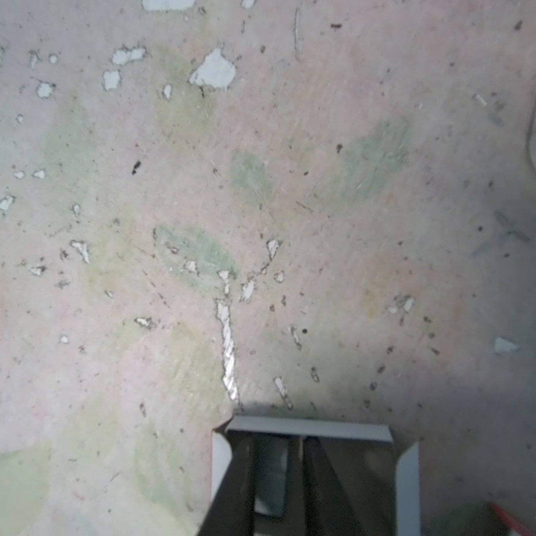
The small grey tray seen at (307, 427) sits 13 millimetres from the gripper's fingertips.
